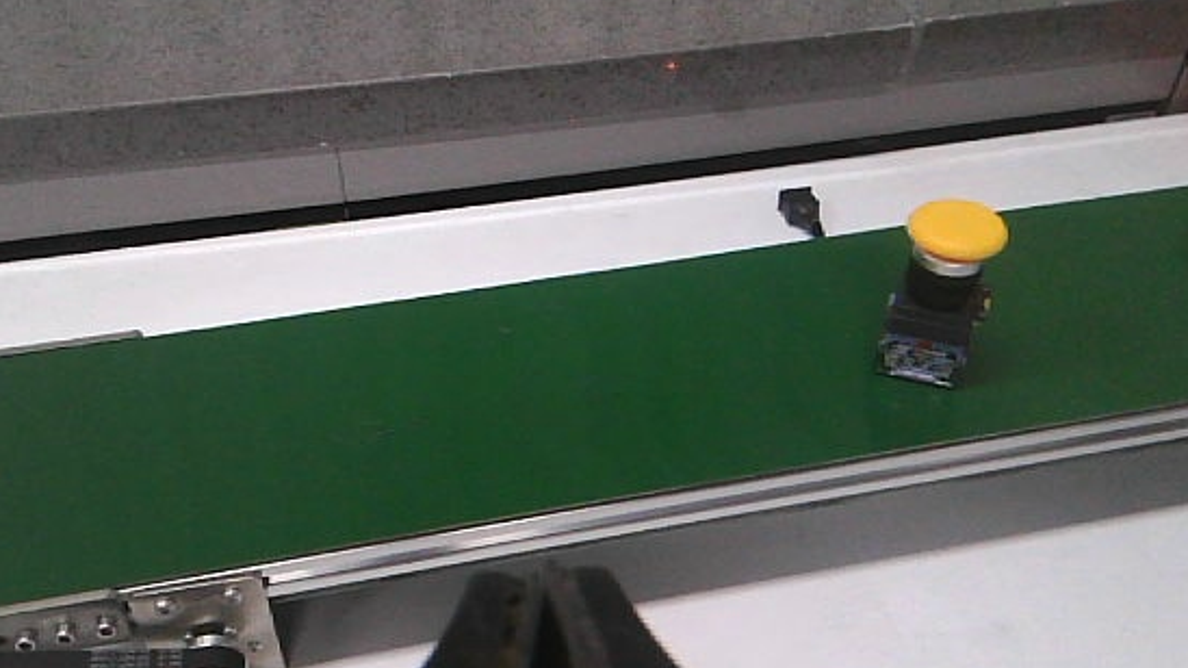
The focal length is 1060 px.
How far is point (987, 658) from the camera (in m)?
0.446
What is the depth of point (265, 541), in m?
0.412
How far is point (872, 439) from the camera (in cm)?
44.1
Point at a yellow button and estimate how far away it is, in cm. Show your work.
Position in the image: (954, 228)
Edges: (909, 230), (1006, 230)
Size in the image = 1006 - 909 = 97 px
Actual size ≈ 3.8 cm
Distance from the camera = focal length * actual size / size in the image = 1060 * 3.8 / 97 = 41.5 cm
